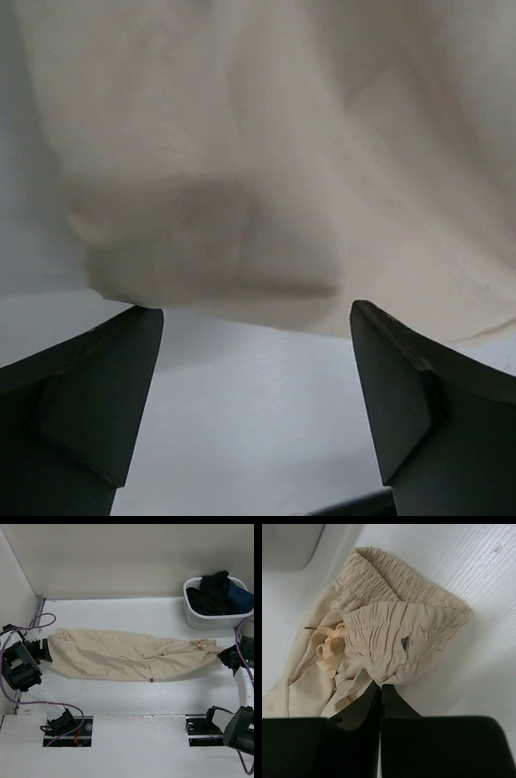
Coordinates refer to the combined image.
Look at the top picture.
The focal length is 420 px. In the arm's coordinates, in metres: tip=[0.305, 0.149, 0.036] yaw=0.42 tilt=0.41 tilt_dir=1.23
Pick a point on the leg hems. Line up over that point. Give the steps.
Leg hems: pixel (211, 290)
Spot straight below the gripper: (241, 280)
Error right in the picture: about -0.012 m
Error up in the picture: about -0.002 m
Picture right, in the arm's axes = (cos(yaw), sin(yaw)) = (cos(0.42), sin(0.42)) = (0.913, 0.408)
Picture up, in the arm's axes = (-sin(yaw), cos(yaw)) = (-0.408, 0.913)
Move = error right * picture right + error up * picture up = -0.012 * (0.913, 0.408) + (-0.002) * (-0.408, 0.913) = (-0.010, -0.007) m
New position = tip + move = (0.305, 0.149) + (-0.010, -0.007) = (0.295, 0.142) m
Length of the move = sqrt((-0.010)^2 + (-0.007)^2) = 0.012 m
Lined up to begin with (within 0.02 m)? 0.012 < 0.02, so yes
